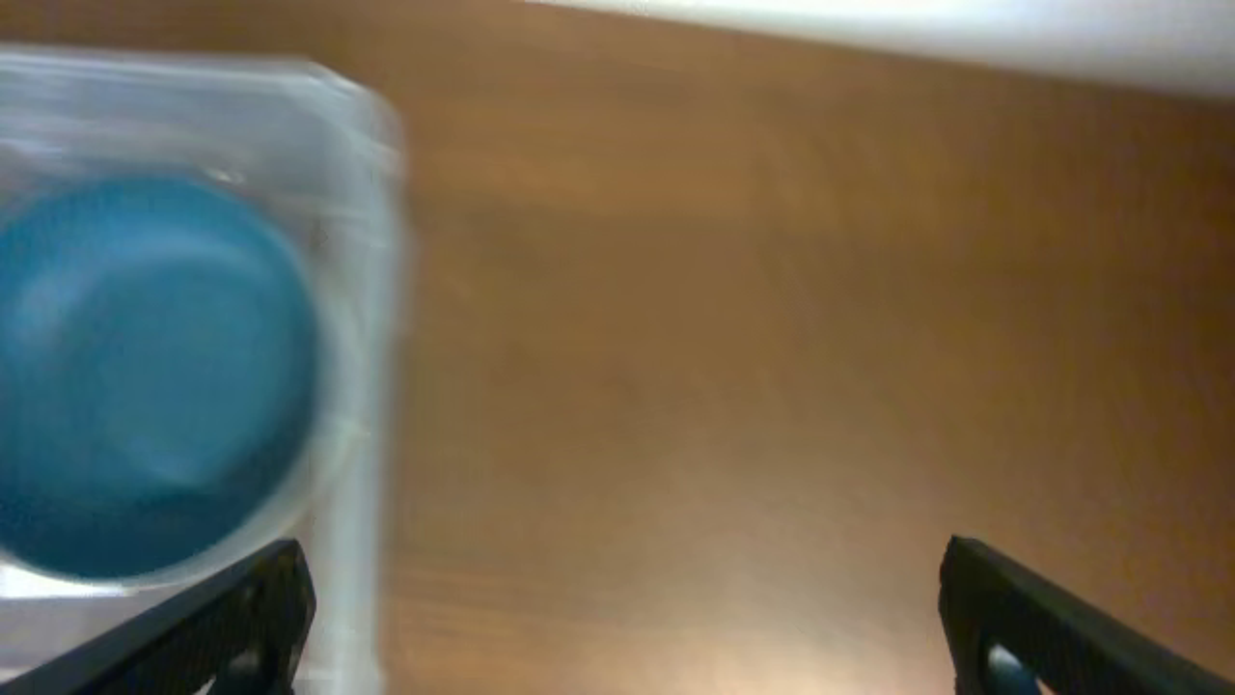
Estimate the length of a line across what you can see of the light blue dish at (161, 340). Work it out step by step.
True span ~ 19.9 cm
Opposite edges: (160, 176), (160, 568)
Span in pixels = 568 - 176 = 392 px
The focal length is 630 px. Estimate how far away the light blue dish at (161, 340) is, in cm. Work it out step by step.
Distance from the camera = focal length * true span / span in pixels = 630 * 19.9 / 392 = 32.0 cm
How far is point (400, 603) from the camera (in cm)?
37.3
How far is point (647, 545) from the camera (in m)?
0.39
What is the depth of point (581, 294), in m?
0.40
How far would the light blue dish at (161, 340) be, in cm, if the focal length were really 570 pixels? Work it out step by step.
Distance from the camera = focal length * true span / span in pixels = 570 * 19.9 / 392 = 28.9 cm
